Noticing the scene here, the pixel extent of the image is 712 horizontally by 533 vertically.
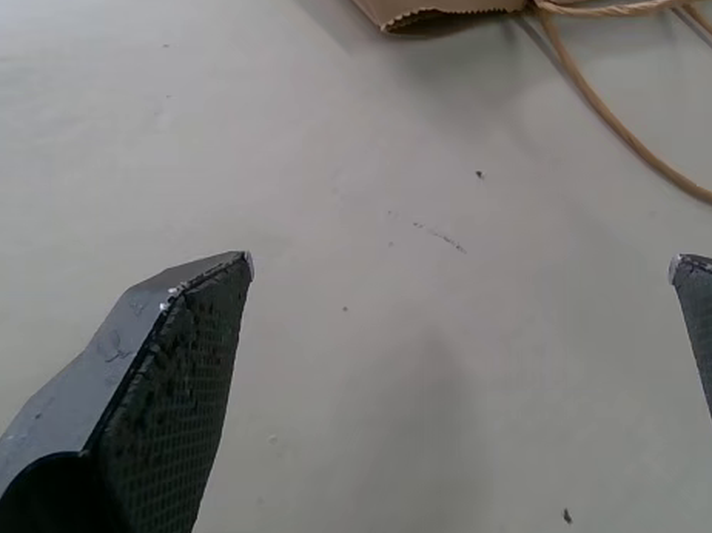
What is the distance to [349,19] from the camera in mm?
184

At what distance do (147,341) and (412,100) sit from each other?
0.124m

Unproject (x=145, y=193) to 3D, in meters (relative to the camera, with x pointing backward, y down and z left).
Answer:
(-0.141, -0.017, 0.048)

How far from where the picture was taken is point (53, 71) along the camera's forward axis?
15.2 cm

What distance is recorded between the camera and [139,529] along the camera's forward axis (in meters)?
0.066

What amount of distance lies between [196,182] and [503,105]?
3.65 inches

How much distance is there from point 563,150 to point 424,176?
47 mm

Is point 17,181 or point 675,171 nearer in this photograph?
point 17,181

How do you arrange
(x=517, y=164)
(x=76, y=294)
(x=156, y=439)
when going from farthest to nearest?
(x=517, y=164)
(x=76, y=294)
(x=156, y=439)

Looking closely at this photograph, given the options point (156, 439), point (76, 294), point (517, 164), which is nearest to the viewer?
point (156, 439)

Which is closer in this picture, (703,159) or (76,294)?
(76,294)

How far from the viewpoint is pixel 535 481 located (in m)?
0.127

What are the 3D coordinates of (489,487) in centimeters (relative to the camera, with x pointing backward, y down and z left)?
(-12.4, 4.5, -2.7)

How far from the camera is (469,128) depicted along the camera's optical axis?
0.562 ft

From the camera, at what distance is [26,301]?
124 mm

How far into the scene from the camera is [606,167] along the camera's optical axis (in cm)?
17.4

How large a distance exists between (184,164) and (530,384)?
0.314 ft

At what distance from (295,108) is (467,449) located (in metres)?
0.096

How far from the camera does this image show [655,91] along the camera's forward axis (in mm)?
196

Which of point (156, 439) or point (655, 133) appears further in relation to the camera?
point (655, 133)

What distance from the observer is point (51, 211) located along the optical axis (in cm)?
13.4

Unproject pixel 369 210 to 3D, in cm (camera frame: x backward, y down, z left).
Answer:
(-15.1, -1.4, -0.3)

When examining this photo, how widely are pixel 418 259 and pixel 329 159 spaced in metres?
0.035
